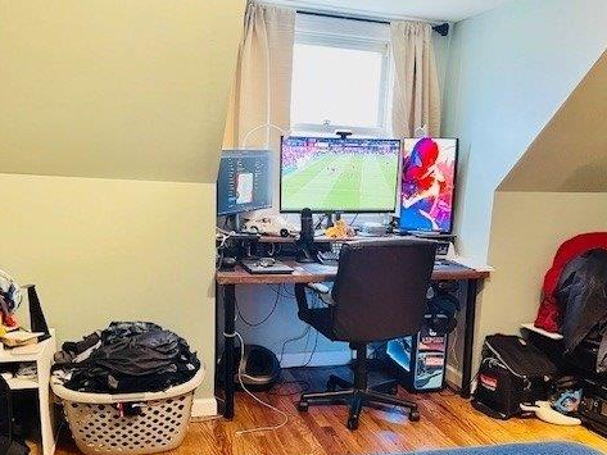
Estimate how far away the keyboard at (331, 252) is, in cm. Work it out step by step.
Edges: (317, 253), (340, 253)
Real size across the view ≈ 12.9 cm
Size in pixels = 340 - 317 = 23 px
Focal length ≈ 620 px
Distance = focal length * real size / size in pixels = 620 * 12.9 / 23 = 347.7 cm
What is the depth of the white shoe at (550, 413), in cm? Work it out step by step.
Edges: (519, 404), (581, 423)
Real size across the view ≈ 34.2 cm
Size in pixels = sqrt((581 - 519)^2 + (423 - 404)^2) = 65 px
Distance = focal length * real size / size in pixels = 620 * 34.2 / 65 = 326.2 cm
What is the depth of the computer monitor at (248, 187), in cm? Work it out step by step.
Edges: (244, 149), (244, 213)
Real size across the view ≈ 33.9 cm
Size in pixels = 213 - 149 = 64 px
Distance = focal length * real size / size in pixels = 620 * 33.9 / 64 = 328.4 cm
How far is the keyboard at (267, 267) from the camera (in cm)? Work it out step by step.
Edges: (242, 267), (293, 267)
Real size across the view ≈ 25.4 cm
Size in pixels = 293 - 242 = 51 px
Distance = focal length * real size / size in pixels = 620 * 25.4 / 51 = 308.8 cm
